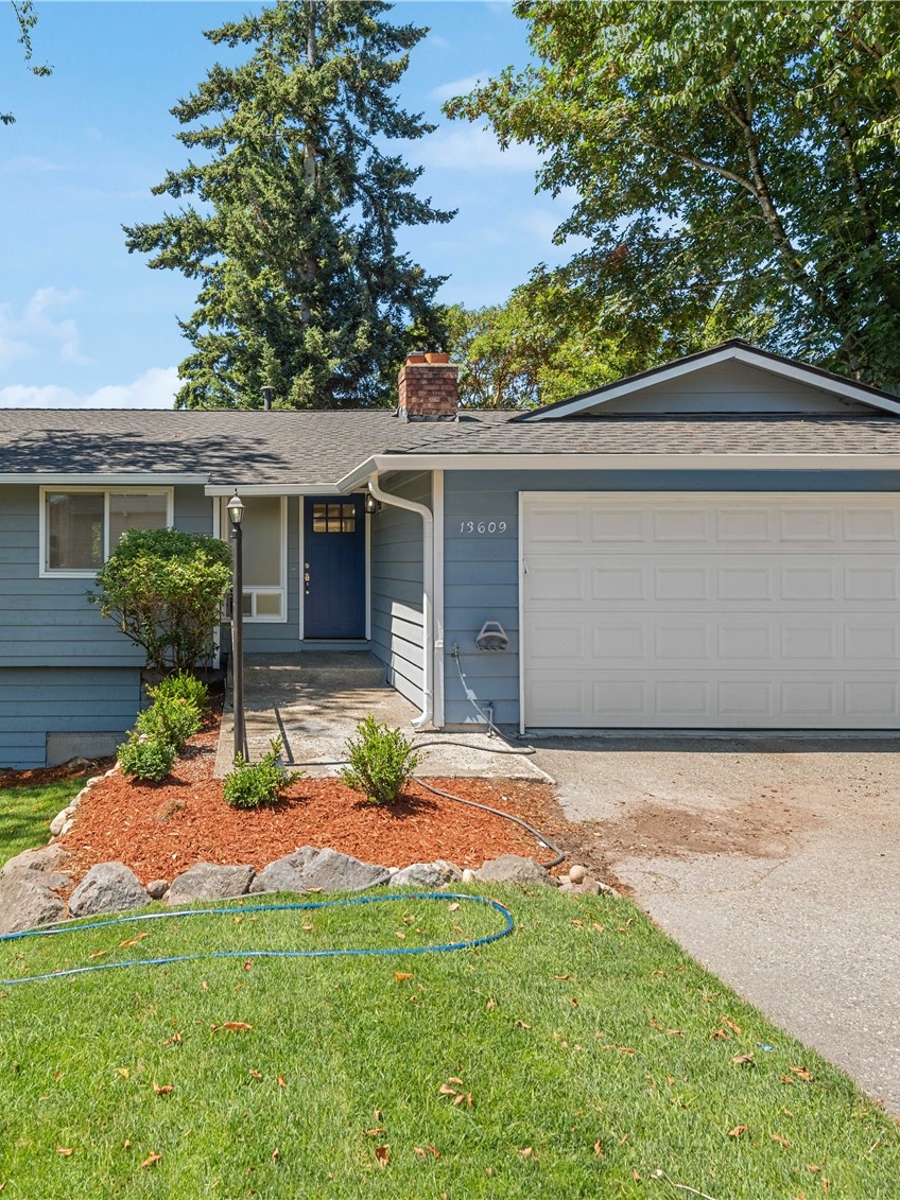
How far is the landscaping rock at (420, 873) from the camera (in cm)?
457.0
